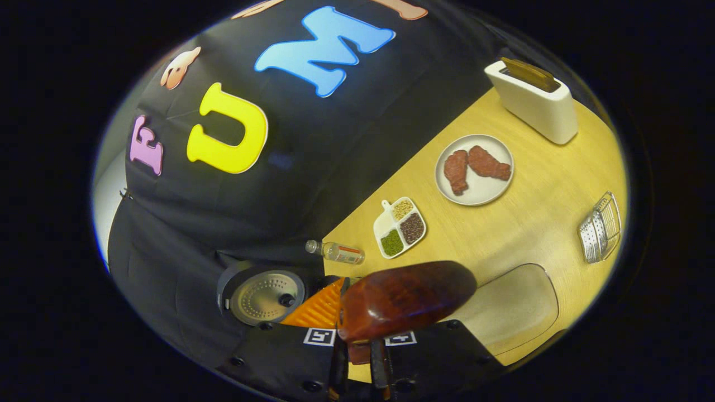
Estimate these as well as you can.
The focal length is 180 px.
Input: Given the spot at pixel (476,183) and the spot at pixel (311,206), return the one closer to the camera.
(1) the spot at pixel (476,183) (2) the spot at pixel (311,206)
Output: (1)
Input: If I'm looking through this camera, how far away is the spot at pixel (395,156)?
(1) 12.4 inches (2) 24.6 inches
Output: (2)
Input: Between the spot at pixel (332,301) and the spot at pixel (253,113), which is at greater depth?
(1) the spot at pixel (332,301) (2) the spot at pixel (253,113)
Output: (2)
Input: The spot at pixel (493,135) or the spot at pixel (244,286): which one is nearer the camera?
(1) the spot at pixel (493,135) (2) the spot at pixel (244,286)
Output: (2)
